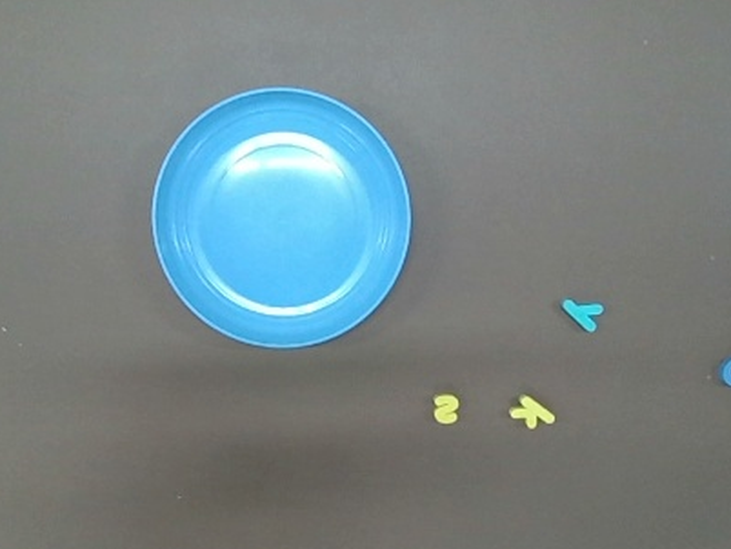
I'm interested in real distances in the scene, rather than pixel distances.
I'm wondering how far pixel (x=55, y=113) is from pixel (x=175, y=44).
109 millimeters
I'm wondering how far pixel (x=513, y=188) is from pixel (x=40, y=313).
396 millimeters
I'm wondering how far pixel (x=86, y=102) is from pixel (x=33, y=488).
326 millimeters
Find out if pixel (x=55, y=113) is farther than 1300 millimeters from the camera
no
